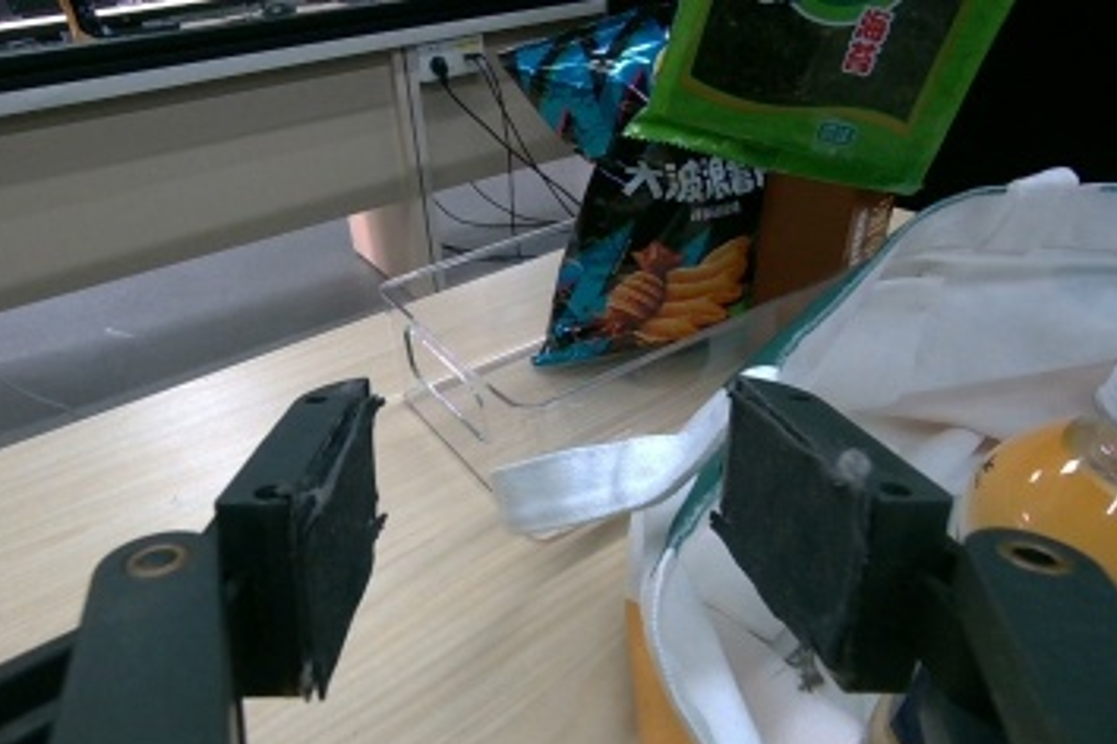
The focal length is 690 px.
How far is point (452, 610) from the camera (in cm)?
29.5
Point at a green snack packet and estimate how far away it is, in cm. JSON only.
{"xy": [812, 86], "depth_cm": 26.9}
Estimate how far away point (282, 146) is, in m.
1.47
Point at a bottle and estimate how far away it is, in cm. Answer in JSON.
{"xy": [1071, 480], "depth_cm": 14.8}
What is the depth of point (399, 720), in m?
0.26
